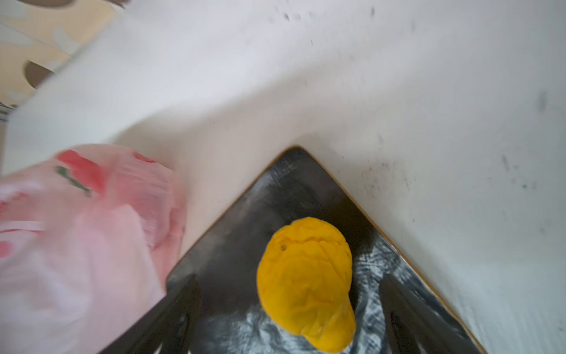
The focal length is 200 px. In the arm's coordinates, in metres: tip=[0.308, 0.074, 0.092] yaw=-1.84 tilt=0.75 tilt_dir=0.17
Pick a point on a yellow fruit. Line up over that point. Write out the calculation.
Yellow fruit: at (305, 264)
Going straight down, the gripper lands at: (298, 275)
Offset right in the image ≈ 0.004 m
Offset up in the image ≈ 0.005 m
Image right, in the arm's axes = (cos(yaw), sin(yaw)) = (cos(-1.84), sin(-1.84)) = (-0.266, -0.964)
Image up, in the arm's axes = (-sin(yaw), cos(yaw)) = (0.964, -0.266)
Move = offset right × image right + offset up × image up = 0.004 × (-0.266, -0.964) + 0.005 × (0.964, -0.266) = (0.004, -0.005) m
Goal = tip + move = (0.308, 0.074) + (0.004, -0.005) = (0.312, 0.069) m
Distance to move = √(0.004² + (-0.005)²) = 0.006 m
Lined up already (within 0.02 m)? 0.006 < 0.02, so yes
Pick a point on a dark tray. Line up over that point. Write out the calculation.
Dark tray: at (293, 192)
Going straight down, the gripper lands at: (298, 275)
Offset right in the image ≈ -0.020 m
Offset up in the image ≈ 0.049 m
Image right, in the arm's axes = (cos(yaw), sin(yaw)) = (cos(-1.84), sin(-1.84)) = (-0.266, -0.964)
Image up, in the arm's axes = (-sin(yaw), cos(yaw)) = (0.964, -0.266)
Move = offset right × image right + offset up × image up = -0.020 × (-0.266, -0.964) + 0.049 × (0.964, -0.266) = (0.053, 0.006) m
Goal = tip + move = (0.308, 0.074) + (0.053, 0.006) = (0.361, 0.080) m
Distance to move = √(0.053² + 0.006²) = 0.053 m
Lined up already (within 0.02 m)? 0.053 ≥ 0.02, so no
